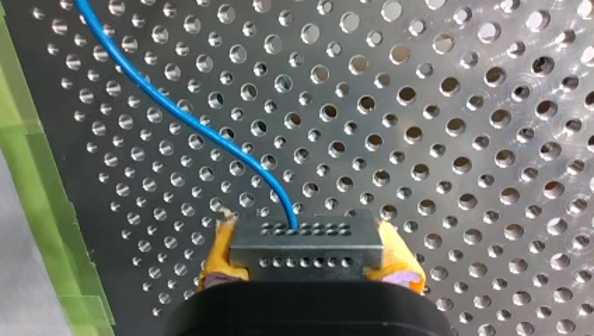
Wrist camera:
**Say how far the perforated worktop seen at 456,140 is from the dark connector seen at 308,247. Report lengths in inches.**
5.3 inches

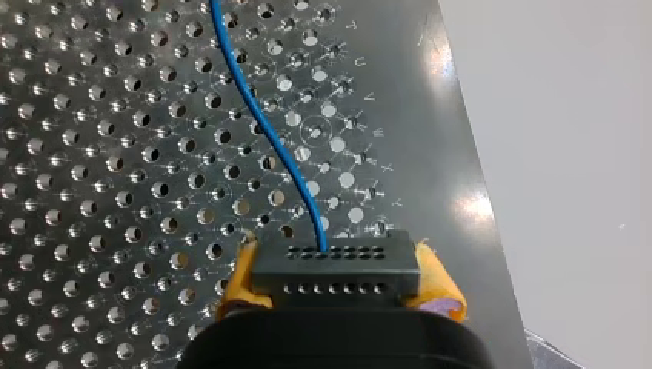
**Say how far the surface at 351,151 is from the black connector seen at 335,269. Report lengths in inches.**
5.9 inches

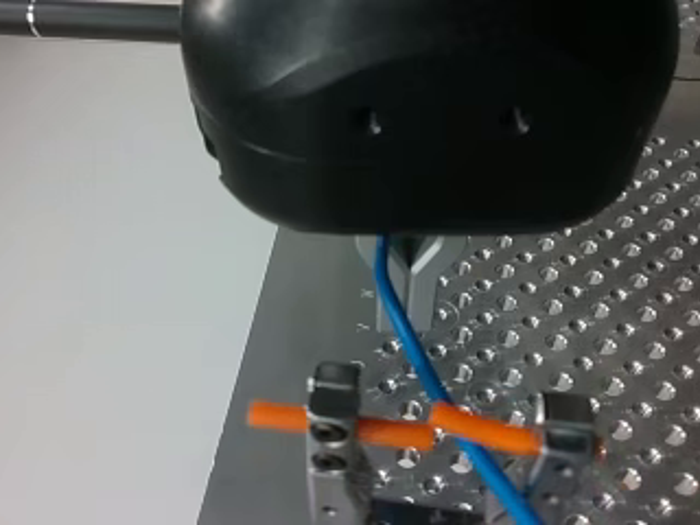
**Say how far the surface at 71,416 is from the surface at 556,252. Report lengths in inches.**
8.9 inches

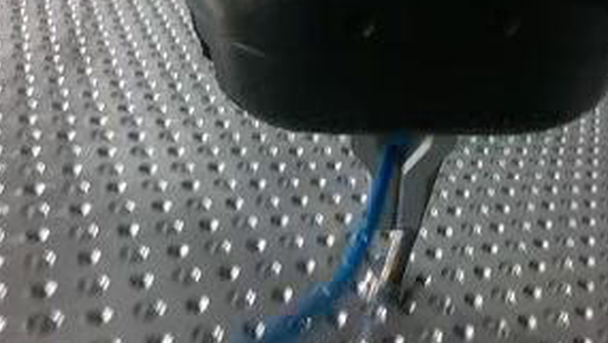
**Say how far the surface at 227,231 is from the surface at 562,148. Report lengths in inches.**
9.2 inches

